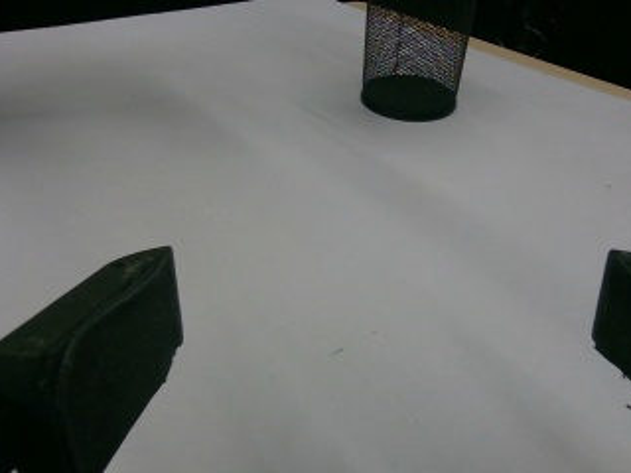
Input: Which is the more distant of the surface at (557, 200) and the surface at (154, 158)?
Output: the surface at (154, 158)
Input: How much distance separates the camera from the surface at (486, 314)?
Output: 19.4 cm
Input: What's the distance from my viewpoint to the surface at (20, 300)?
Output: 20.8 cm
